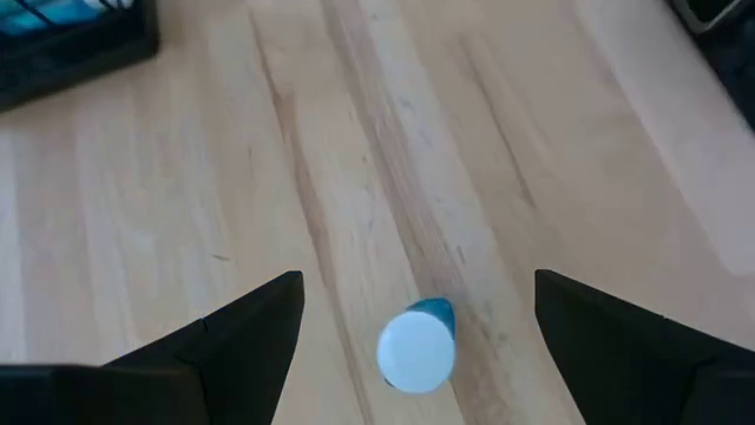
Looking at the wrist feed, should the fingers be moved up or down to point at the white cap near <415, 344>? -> down
